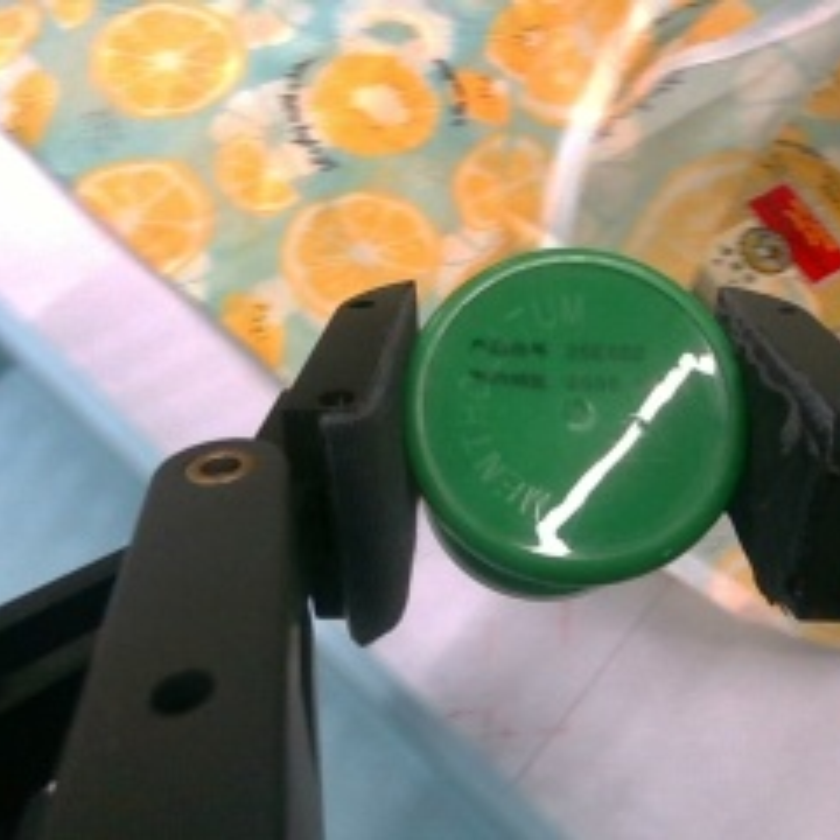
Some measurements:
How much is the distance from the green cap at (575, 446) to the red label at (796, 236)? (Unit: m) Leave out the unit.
0.204

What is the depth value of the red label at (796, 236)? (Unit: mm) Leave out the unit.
251

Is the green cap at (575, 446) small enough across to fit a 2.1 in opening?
yes

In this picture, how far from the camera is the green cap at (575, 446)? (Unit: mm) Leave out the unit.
78

